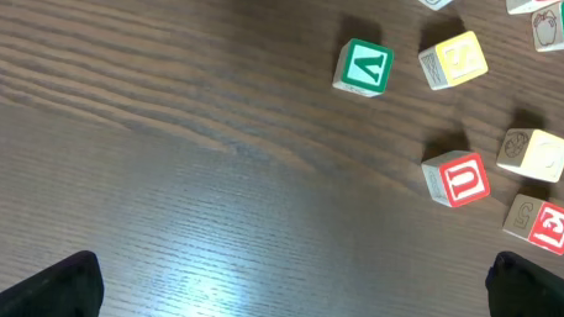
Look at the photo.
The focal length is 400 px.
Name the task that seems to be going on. Picking up or sorting small blocks
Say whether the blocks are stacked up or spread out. Spread out
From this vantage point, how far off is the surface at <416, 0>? ~287 mm
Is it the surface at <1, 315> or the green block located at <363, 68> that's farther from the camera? the green block located at <363, 68>
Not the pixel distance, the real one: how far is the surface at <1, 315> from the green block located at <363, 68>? ~230 mm
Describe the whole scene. Several small wooden letter blocks with colored faces lie on a dark brown surface with visible wood grain, mostly toward the upper right. The left side of the surface is empty, and two black gripper tips show at the lower corners.
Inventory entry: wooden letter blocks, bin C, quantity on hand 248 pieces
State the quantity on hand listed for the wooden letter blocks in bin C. 248 pieces
